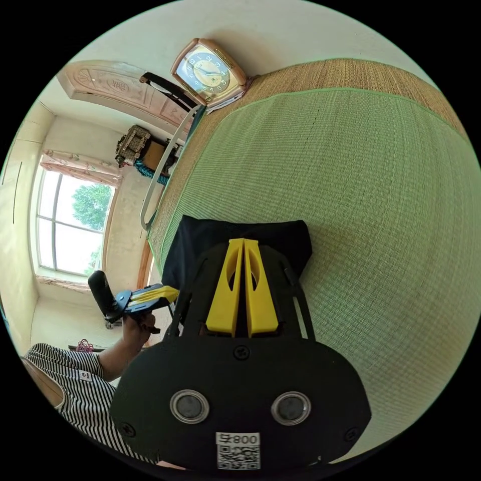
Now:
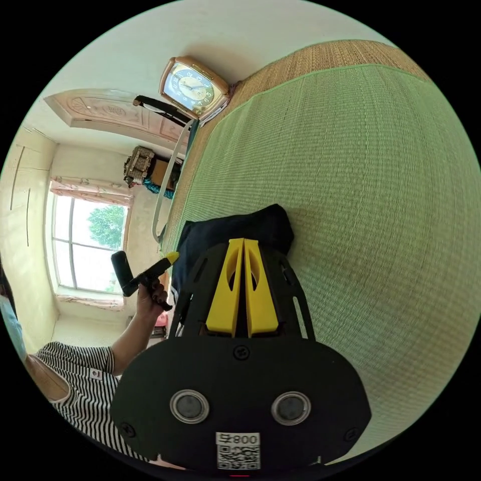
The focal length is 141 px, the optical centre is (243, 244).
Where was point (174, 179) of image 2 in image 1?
[168, 164]
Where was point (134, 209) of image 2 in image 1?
[121, 190]
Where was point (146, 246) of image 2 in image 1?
[130, 230]
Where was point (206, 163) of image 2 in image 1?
[212, 154]
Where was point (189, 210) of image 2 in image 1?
[186, 202]
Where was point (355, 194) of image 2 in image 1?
[375, 225]
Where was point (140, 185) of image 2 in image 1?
[130, 166]
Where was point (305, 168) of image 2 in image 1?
[331, 187]
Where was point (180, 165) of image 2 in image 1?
[176, 150]
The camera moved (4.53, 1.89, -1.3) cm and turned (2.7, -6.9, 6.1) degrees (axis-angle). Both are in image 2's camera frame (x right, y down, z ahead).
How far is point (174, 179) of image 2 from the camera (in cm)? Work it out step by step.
Same point in image 1: (168, 164)
Lens distortion: too large to triangulate
Depth: about 168.8 cm
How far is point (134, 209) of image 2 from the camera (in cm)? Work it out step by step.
Same point in image 1: (121, 190)
Lens distortion: too large to triangulate
Depth: about 203.8 cm
